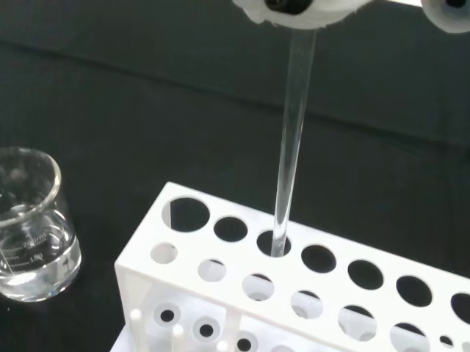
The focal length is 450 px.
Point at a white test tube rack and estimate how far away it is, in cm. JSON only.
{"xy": [242, 294], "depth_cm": 25.5}
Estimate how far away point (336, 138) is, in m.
0.490
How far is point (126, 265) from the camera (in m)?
0.262
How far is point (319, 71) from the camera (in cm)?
57.8
